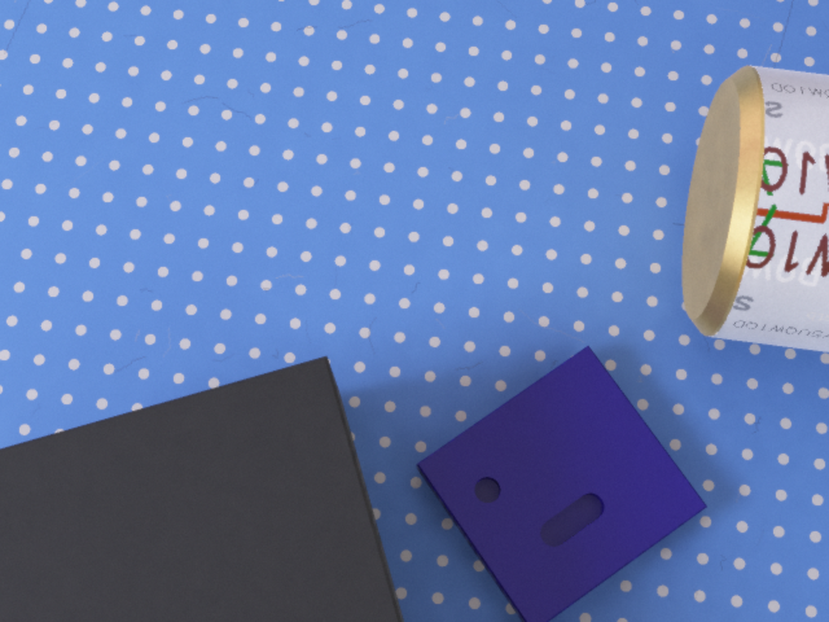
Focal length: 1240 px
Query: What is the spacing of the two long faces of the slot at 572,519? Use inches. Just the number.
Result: 0.3
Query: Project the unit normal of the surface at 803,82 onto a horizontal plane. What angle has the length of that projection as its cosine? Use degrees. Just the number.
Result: 46
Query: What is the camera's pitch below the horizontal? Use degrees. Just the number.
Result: 76
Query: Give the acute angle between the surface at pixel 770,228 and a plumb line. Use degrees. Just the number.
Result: 60
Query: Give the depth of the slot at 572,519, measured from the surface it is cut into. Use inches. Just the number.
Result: 0.2
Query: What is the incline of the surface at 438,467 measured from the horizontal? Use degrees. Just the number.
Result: 0
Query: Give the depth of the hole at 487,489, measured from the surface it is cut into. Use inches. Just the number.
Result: 0.2
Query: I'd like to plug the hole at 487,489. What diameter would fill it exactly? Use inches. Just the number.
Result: 0.3
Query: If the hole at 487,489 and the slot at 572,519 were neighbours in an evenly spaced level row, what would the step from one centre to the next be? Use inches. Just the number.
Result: 1.0
